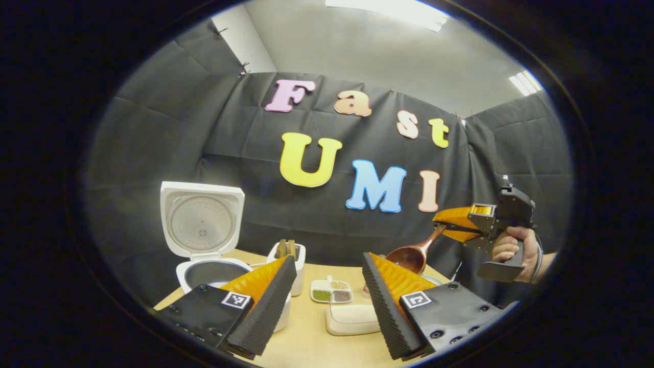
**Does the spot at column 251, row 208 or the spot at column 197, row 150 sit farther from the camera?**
the spot at column 251, row 208

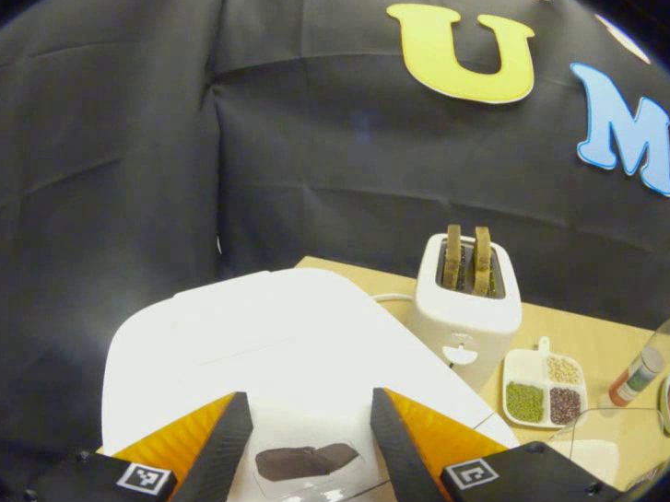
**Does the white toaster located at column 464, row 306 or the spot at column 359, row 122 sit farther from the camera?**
the spot at column 359, row 122

